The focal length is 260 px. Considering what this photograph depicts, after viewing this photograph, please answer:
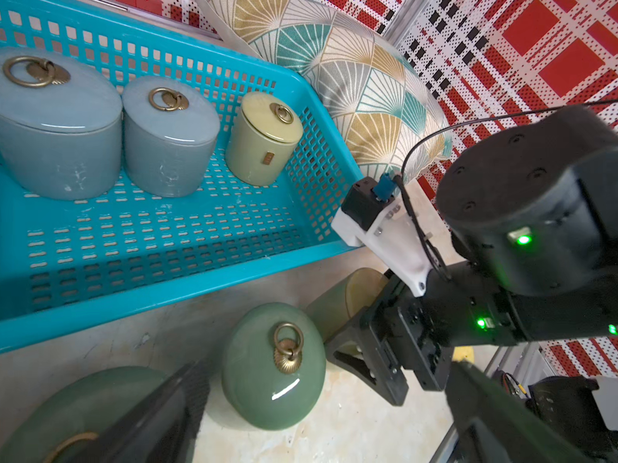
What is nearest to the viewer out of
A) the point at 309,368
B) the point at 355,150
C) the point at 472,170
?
the point at 472,170

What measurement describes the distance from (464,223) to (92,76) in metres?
0.29

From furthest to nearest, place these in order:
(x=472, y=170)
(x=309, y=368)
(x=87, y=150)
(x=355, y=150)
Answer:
(x=355, y=150), (x=87, y=150), (x=309, y=368), (x=472, y=170)

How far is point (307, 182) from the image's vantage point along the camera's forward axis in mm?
378

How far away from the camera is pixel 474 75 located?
58.9 centimetres

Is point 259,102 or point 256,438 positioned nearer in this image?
point 256,438

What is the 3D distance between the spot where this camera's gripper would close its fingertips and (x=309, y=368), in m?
0.11

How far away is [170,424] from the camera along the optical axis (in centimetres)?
8.4

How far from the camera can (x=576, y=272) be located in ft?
0.34

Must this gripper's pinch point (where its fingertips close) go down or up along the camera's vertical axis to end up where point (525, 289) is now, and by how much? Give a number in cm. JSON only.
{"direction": "up", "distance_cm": 2.3}

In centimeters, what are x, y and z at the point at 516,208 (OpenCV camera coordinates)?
(8.6, -0.9, 10.2)

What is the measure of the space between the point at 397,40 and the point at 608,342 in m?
0.82

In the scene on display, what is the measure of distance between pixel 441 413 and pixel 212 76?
50.3 cm

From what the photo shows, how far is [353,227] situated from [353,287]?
0.06 metres

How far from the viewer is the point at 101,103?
214mm

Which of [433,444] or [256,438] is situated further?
[433,444]

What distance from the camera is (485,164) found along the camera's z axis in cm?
12.7

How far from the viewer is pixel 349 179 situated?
329 millimetres

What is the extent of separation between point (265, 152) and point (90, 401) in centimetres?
25.6

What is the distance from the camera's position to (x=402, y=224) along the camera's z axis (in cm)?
20.0

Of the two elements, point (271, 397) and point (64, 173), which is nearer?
point (271, 397)

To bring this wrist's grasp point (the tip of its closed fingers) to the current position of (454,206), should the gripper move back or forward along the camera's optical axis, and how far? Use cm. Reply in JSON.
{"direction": "forward", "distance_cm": 3.3}

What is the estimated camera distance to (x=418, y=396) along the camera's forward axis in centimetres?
34.1

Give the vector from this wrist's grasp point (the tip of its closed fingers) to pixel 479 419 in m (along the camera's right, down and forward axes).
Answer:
(0.044, 0.003, -0.021)

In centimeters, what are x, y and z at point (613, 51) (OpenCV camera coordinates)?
(54.1, -30.0, 42.1)

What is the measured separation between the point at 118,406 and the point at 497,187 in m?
0.21

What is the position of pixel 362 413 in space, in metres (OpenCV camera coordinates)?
(0.062, 0.193, 0.293)
